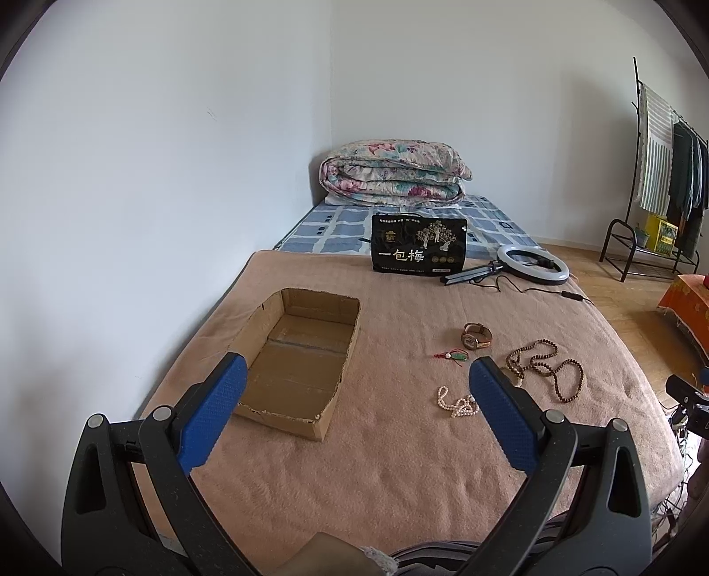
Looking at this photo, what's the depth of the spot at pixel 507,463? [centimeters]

25.9 cm

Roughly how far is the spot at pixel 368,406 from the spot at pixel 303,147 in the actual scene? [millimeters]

1100 mm

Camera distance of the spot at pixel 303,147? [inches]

43.5 in

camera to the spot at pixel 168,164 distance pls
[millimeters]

381 mm

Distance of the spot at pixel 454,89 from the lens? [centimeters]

132.6 cm

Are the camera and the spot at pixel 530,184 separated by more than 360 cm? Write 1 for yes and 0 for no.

0

